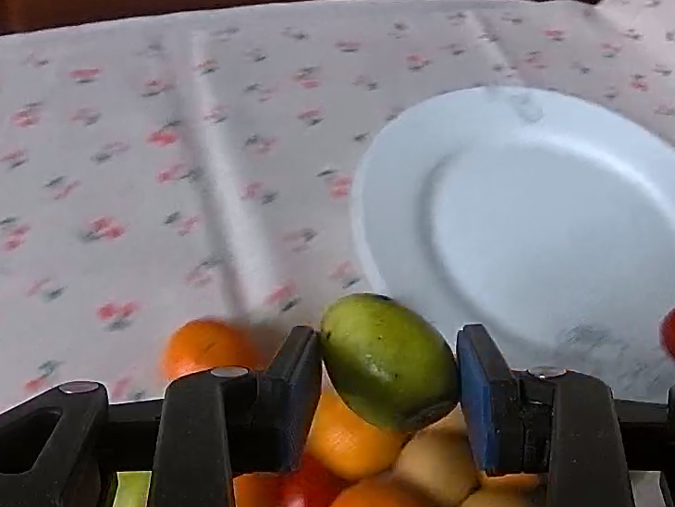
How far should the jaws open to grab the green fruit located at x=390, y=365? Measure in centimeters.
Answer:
2.5 cm
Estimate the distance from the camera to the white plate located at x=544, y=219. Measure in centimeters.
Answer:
32.7 cm
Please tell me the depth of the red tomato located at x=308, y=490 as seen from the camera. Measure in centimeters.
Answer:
20.2 cm
